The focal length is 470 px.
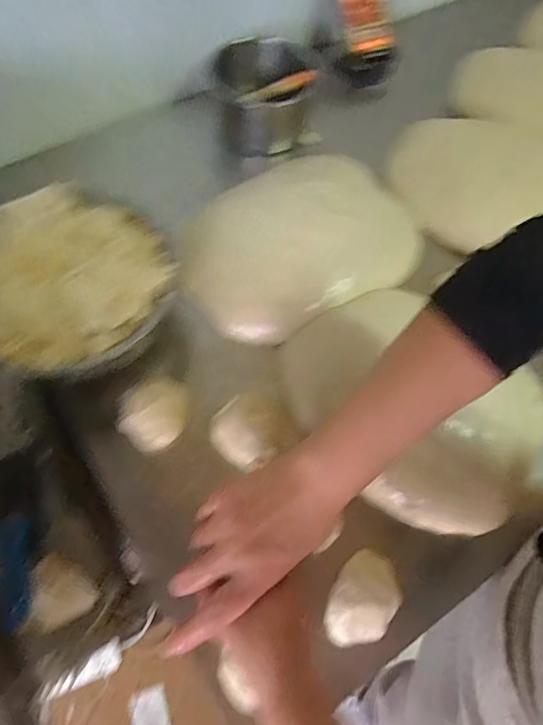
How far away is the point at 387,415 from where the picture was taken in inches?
13.10

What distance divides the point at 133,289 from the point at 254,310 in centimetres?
15.0

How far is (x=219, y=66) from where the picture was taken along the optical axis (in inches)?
26.59

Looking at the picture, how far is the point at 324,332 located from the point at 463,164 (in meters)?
0.43

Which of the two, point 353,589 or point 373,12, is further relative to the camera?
point 373,12

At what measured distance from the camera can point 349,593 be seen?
1.421ft

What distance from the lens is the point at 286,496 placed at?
1.105ft

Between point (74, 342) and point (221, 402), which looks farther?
point (221, 402)

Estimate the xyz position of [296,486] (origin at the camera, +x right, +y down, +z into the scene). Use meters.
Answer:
(0.018, 0.089, 0.337)

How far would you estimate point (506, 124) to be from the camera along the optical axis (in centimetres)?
75.3

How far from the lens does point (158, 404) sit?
0.51 m

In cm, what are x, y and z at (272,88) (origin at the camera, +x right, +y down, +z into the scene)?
(0.2, -41.8, 71.6)

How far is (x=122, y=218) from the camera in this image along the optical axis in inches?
21.92

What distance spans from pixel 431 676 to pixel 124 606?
0.40 meters

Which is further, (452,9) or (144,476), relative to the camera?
(452,9)

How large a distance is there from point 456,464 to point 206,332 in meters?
0.33

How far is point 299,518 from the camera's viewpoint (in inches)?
13.08

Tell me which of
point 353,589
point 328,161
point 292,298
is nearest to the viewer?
point 353,589

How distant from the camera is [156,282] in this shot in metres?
0.50

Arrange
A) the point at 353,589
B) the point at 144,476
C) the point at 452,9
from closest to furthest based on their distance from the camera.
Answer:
1. the point at 353,589
2. the point at 144,476
3. the point at 452,9

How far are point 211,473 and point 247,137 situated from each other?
20.55 inches

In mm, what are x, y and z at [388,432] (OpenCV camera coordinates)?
(82, 49, 332)

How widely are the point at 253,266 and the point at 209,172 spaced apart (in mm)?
282
